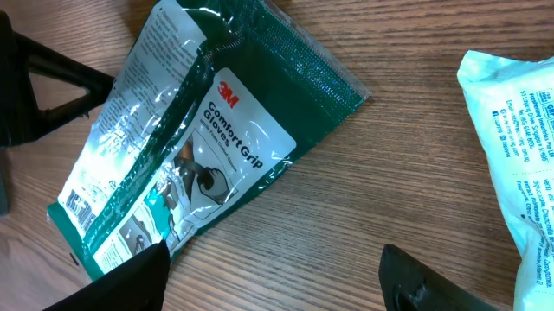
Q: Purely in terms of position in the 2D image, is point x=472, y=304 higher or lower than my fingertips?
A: lower
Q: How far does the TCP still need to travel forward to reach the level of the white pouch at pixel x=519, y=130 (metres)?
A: around 0.017 metres
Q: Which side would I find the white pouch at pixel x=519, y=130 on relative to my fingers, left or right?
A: right
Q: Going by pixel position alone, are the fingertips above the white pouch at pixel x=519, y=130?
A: no
